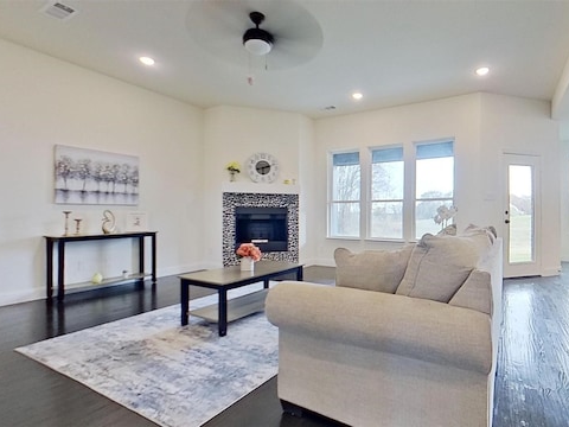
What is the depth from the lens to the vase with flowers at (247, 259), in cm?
352.1
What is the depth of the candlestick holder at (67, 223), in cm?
439.8
